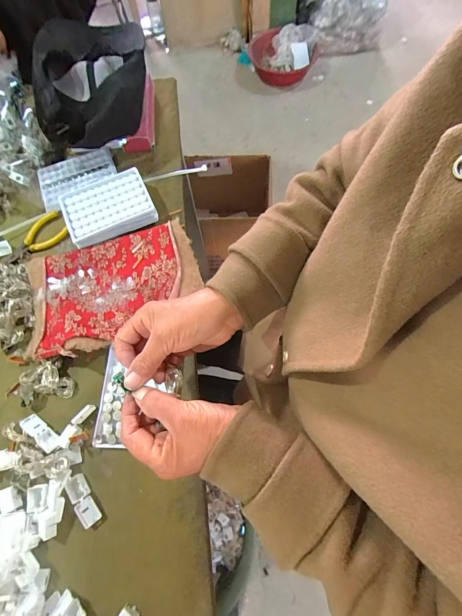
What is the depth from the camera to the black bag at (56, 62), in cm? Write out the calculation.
Edge pixels: (89, 25), (89, 149)
Real span across the view ≈ 20.4 cm
Apparent span = 149 − 25 = 124 px
Focal length ≈ 310 px
Distance from the camera = focal length × real span / apparent span = 310 × 20.4 / 124 = 51.0 cm
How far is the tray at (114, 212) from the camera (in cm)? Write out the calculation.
Edge pixels: (66, 225), (149, 194)
Real span across the view ≈ 13.9 cm
Apparent span = √((149 − 66)² + (225 − 194)²) = 89 px
Distance from the camera = focal length × real span / apparent span = 310 × 13.9 / 89 = 48.4 cm
